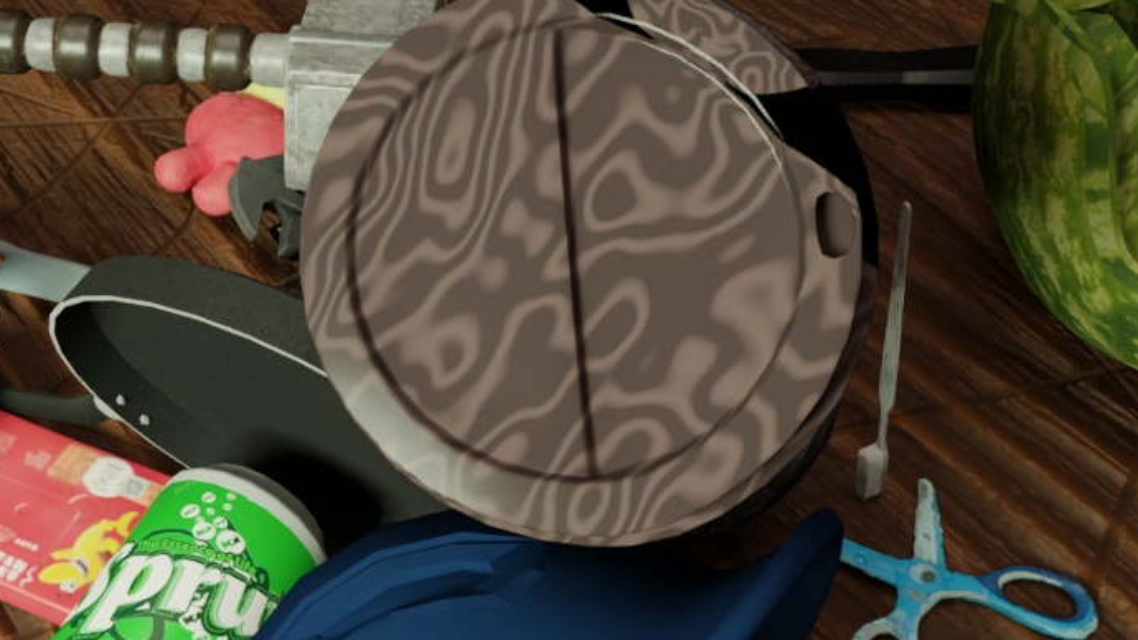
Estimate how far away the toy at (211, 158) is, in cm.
93.7
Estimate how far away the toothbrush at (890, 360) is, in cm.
69.2
